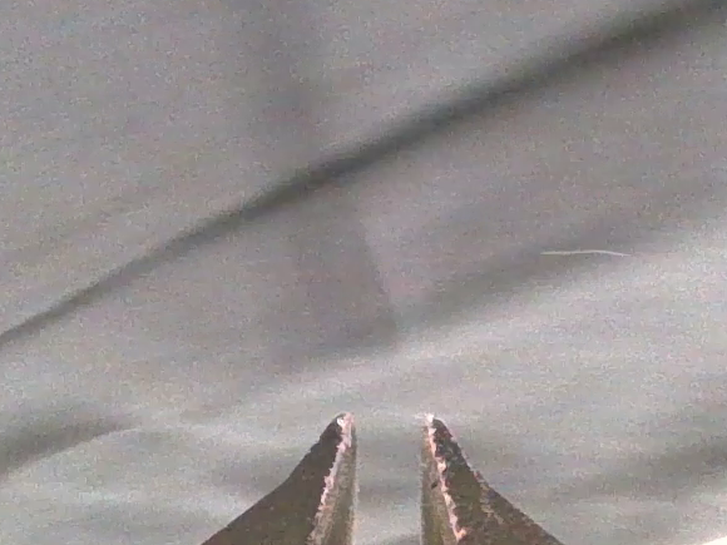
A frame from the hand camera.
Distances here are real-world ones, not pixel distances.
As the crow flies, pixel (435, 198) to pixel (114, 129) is 6.0 cm.
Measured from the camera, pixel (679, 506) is 22.0 cm away.
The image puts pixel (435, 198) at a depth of 15.7 cm.
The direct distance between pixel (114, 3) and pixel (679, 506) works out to 18.8 cm.
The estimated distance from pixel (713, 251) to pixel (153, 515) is 15.6 cm.
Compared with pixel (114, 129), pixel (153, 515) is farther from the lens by 7.1 cm.
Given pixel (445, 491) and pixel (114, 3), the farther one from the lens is pixel (114, 3).
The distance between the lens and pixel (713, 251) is 16.5 cm.
